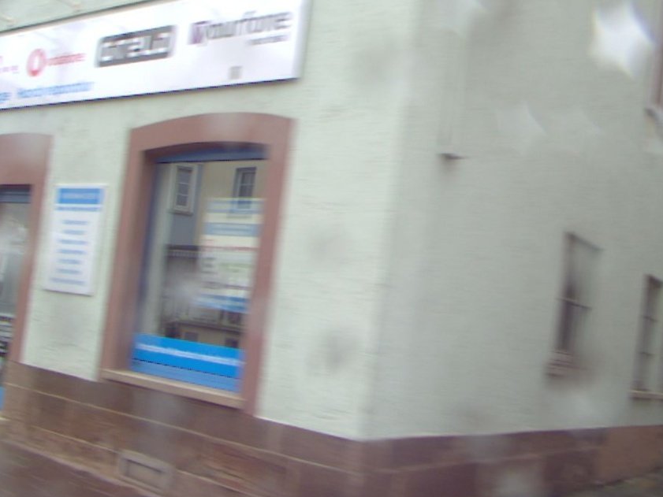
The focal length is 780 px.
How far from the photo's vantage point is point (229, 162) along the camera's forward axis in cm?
603

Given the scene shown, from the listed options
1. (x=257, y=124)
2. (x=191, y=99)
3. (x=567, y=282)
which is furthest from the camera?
(x=567, y=282)

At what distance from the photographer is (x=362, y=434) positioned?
466cm

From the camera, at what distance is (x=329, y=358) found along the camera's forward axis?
495 centimetres

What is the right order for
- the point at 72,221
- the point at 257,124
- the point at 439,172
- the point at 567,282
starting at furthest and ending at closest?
the point at 567,282 > the point at 72,221 > the point at 257,124 > the point at 439,172

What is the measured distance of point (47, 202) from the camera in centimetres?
708

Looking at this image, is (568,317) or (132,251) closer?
(132,251)

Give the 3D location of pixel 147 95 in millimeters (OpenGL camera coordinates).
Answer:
(-1471, 1163, -6442)

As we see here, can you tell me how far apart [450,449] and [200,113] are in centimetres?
304

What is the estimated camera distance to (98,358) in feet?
20.8

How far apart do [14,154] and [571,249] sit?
5.35 m

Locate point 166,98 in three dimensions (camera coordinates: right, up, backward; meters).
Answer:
(-1.28, 1.12, -6.29)

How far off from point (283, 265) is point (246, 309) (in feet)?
2.81

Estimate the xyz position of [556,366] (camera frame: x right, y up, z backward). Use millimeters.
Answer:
(2181, -1104, -7365)

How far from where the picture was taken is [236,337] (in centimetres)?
1187

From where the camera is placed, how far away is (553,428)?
23.1 ft

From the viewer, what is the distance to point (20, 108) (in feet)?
24.7

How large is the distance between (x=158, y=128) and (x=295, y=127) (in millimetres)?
1410

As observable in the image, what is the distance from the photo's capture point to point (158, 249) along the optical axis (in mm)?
6589

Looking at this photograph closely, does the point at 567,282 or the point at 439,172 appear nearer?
the point at 439,172

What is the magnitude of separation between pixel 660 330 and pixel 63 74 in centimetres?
754

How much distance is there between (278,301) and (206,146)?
57.8 inches

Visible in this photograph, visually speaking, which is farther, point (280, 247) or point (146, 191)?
point (146, 191)
